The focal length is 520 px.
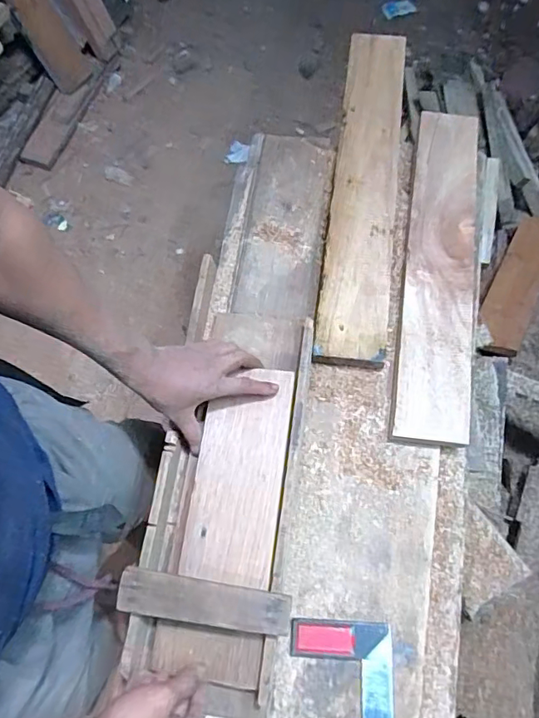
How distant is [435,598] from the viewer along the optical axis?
0.689m

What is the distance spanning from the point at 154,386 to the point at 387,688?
0.458 meters

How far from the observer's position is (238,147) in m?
1.715

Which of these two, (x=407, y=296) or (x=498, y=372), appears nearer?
(x=407, y=296)

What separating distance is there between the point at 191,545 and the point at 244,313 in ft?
1.056

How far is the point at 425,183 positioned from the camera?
0.891m

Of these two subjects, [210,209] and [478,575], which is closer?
[478,575]

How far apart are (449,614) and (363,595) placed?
118mm

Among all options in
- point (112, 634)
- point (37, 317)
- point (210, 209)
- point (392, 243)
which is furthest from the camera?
point (210, 209)

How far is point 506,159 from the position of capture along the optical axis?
1454 millimetres

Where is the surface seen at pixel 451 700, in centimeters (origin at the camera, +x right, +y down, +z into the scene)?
(22.6, 42.5, 65.1)

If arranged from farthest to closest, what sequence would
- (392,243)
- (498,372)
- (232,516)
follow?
(498,372), (392,243), (232,516)

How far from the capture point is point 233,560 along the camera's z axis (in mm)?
595

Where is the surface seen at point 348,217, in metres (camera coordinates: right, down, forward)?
(0.130, -0.235, 0.868)

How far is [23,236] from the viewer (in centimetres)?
43.7

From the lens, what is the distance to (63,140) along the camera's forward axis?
169.3 cm

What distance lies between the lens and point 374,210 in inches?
34.40

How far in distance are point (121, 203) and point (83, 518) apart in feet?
4.435

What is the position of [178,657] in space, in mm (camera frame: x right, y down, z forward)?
(-105, 343, 600)

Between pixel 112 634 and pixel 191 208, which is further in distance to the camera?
pixel 191 208

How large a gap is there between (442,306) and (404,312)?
5.9 centimetres

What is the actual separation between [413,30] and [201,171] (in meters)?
1.095

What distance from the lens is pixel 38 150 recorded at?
168.5 centimetres
